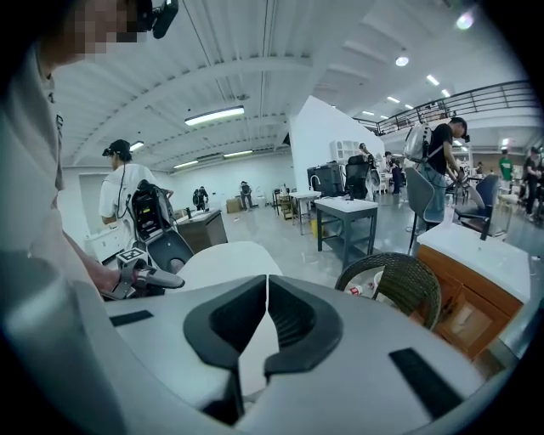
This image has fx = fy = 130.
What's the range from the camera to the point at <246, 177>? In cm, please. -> 490.9 cm
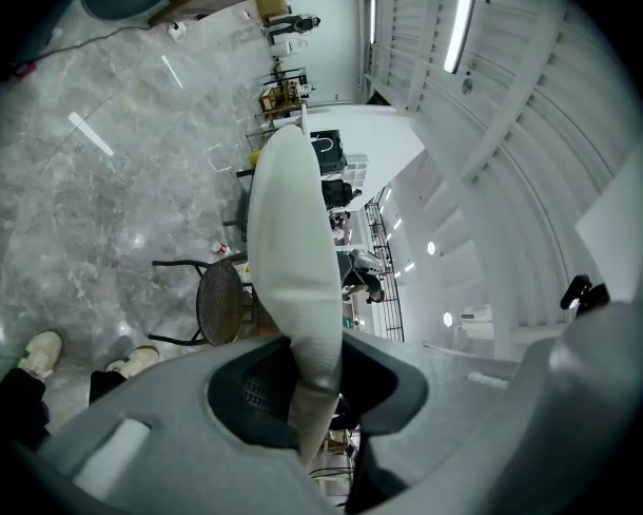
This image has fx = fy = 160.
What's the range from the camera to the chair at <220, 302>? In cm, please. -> 66.0 cm
